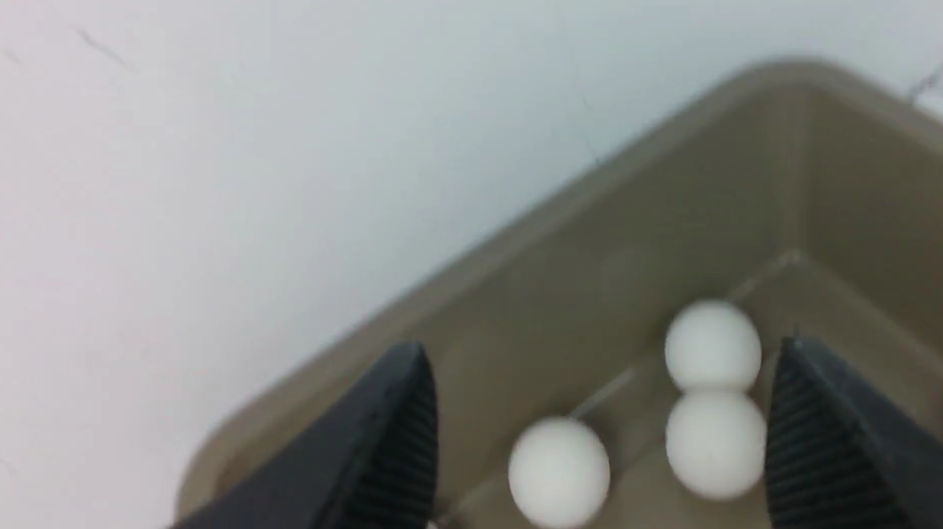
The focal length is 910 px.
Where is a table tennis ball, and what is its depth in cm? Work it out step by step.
Position in the image: (561, 472)
Edges: (508, 473), (609, 473)
Size in the image = 609 − 508 = 101 px
Real size ≈ 3.9 cm
Depth = focal length × real size / size in the image = 910 × 3.9 / 101 = 35.1 cm
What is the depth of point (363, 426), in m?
0.091
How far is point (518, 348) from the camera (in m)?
0.351
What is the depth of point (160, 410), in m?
0.303
